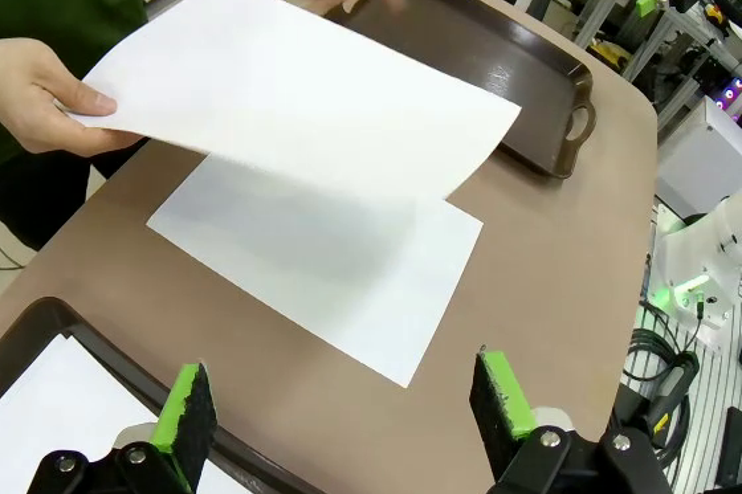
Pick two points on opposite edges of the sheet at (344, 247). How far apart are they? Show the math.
Real size ≈ 29.3 cm
Edge pixels: (202, 164), (445, 306)
Size in the image = √((445 − 202)² + (306 − 164)²) = 281 px
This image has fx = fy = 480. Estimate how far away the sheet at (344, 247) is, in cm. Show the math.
Distance from the camera = focal length × real size ÷ size in the image = 480 × 29.3 ÷ 281 = 50.0 cm
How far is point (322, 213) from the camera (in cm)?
49.4
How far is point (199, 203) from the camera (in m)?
0.475
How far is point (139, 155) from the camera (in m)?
0.492
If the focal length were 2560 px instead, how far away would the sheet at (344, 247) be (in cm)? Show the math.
Distance from the camera = focal length × real size ÷ size in the image = 2560 × 29.3 ÷ 281 = 266.9 cm
